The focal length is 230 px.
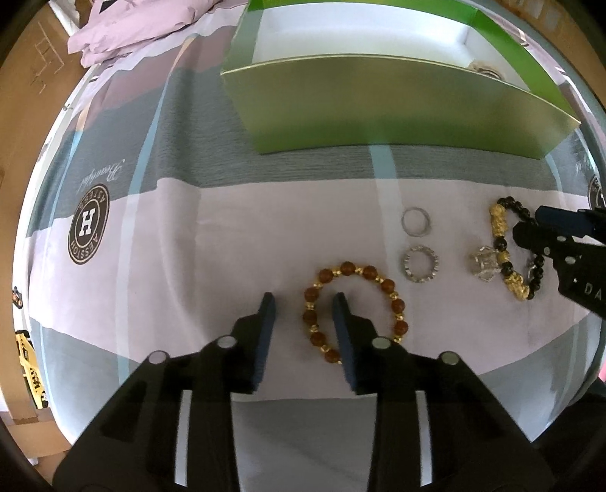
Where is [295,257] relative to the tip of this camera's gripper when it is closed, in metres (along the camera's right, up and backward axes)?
(-0.004, 0.025, -0.001)

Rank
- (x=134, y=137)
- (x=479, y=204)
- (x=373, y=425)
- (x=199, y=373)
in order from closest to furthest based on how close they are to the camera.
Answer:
(x=199, y=373) → (x=373, y=425) → (x=479, y=204) → (x=134, y=137)

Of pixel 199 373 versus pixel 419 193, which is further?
pixel 419 193

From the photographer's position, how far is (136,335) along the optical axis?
0.127 metres

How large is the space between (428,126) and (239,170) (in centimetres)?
12.9

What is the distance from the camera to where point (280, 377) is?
115mm

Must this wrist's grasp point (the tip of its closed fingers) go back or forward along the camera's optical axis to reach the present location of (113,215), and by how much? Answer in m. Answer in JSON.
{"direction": "forward", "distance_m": 0.025}

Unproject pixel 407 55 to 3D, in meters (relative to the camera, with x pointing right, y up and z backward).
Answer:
(0.111, 0.198, -0.170)

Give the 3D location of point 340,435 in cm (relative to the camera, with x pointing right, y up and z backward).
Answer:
(2.2, -11.6, -10.1)

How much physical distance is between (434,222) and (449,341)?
2.93 inches

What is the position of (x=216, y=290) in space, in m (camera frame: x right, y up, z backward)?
(-0.051, -0.029, -0.130)

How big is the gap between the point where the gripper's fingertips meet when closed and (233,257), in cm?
4.8

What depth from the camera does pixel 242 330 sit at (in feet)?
0.288

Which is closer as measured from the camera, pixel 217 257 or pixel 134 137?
pixel 217 257

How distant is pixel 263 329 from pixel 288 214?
0.234 ft

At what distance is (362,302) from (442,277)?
52mm

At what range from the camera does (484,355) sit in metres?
0.103

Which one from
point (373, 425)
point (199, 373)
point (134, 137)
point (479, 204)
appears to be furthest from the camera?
point (134, 137)

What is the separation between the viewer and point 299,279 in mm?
128

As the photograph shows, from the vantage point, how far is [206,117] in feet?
0.547

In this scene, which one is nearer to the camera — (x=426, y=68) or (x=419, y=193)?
(x=426, y=68)

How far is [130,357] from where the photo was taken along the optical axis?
0.404 feet

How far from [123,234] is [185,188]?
0.071 m

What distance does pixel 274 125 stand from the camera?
12.3 cm

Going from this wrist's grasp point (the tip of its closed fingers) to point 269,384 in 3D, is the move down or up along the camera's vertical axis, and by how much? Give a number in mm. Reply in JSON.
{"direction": "down", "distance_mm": 47}

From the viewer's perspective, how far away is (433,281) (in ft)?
0.395
